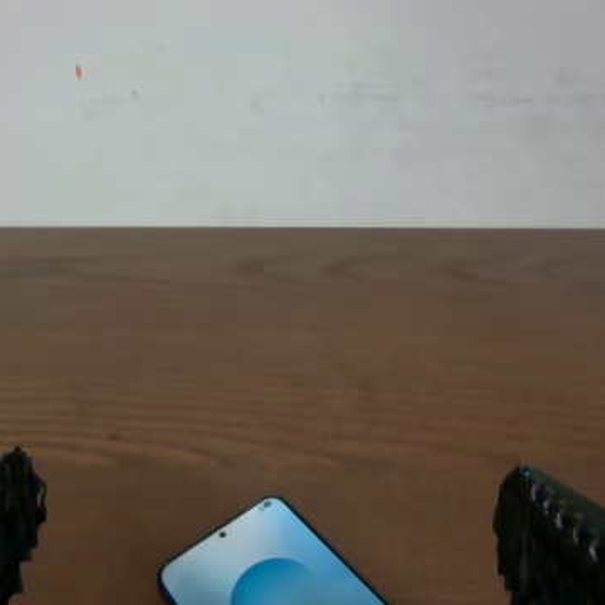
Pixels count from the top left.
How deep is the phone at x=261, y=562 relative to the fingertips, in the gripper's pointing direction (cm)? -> 10.7
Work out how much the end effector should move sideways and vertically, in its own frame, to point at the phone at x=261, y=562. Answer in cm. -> left: 0.3, down: 15.2
